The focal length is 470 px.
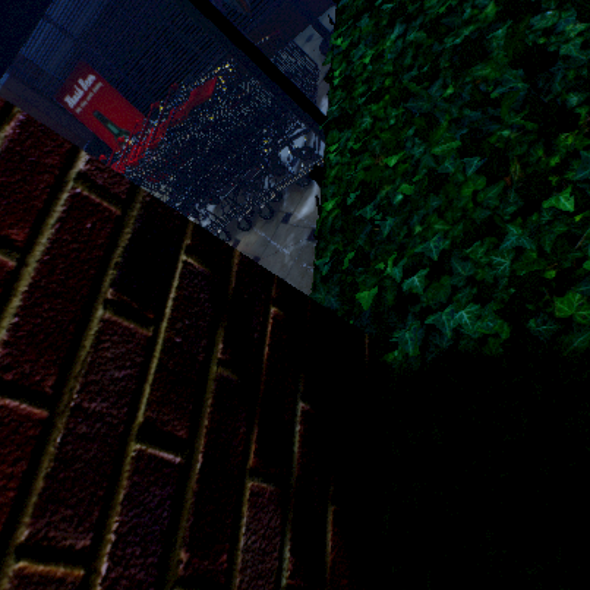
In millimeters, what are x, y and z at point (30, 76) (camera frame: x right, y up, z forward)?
(-3745, 3092, 6079)

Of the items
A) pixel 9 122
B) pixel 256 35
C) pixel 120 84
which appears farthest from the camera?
pixel 120 84

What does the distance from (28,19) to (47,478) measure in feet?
4.74

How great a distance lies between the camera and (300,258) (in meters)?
3.43

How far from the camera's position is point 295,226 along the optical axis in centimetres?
366

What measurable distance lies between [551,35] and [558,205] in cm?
56

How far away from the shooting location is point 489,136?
1.25 meters

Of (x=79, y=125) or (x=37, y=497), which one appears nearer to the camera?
(x=37, y=497)

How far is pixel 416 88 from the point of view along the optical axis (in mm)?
1565

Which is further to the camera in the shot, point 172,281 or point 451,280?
point 451,280

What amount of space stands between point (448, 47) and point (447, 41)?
0.11ft

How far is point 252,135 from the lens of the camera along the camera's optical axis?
3431mm

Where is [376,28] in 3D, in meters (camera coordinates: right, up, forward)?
(0.33, 1.09, 1.90)

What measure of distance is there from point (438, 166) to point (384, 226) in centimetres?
22

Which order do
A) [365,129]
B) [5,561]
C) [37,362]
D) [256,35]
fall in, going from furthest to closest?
[256,35] → [365,129] → [37,362] → [5,561]

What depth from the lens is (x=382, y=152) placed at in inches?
60.7

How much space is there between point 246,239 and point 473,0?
2.75 m

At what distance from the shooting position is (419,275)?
1222 mm

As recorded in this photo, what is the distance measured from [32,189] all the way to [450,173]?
1058 millimetres

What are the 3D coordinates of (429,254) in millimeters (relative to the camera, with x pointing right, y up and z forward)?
(333, 109, 1226)

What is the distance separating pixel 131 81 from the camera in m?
6.07

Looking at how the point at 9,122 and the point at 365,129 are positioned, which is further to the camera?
the point at 365,129

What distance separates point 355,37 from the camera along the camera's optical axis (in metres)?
2.00
